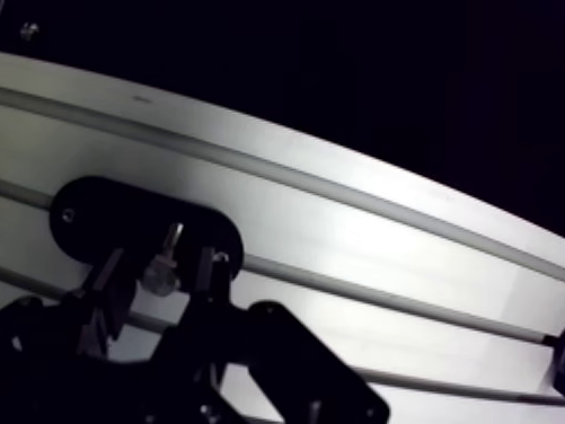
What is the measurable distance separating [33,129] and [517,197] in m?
0.291

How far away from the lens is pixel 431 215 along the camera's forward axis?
0.794 feet

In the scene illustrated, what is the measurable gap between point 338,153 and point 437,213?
0.228 feet

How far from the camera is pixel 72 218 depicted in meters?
0.202

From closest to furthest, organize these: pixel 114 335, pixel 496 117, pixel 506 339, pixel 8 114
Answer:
pixel 114 335 < pixel 8 114 < pixel 496 117 < pixel 506 339

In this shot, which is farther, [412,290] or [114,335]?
[412,290]

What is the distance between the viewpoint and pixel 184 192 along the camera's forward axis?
21.9 cm

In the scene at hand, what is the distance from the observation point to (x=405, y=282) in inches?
9.66

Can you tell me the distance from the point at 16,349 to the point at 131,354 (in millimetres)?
128

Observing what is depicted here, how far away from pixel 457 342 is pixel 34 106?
294 millimetres

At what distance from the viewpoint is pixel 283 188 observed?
22.6 cm

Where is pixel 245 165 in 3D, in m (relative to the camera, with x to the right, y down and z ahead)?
(-0.019, -0.025, 0.227)

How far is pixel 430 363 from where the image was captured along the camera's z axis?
0.258 meters

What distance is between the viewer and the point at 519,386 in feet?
0.906

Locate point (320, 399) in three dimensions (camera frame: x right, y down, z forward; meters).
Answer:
(0.010, 0.044, 0.095)

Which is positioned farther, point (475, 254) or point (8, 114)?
point (475, 254)

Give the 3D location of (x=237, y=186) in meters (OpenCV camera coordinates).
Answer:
(-0.023, -0.013, 0.223)

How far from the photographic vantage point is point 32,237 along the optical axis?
0.210m

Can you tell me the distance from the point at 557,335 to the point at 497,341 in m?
0.063

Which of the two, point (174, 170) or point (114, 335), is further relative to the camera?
point (174, 170)

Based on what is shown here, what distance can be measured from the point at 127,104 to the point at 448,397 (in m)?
0.275

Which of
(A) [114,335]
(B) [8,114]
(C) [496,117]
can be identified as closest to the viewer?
(A) [114,335]

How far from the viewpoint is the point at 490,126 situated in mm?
240
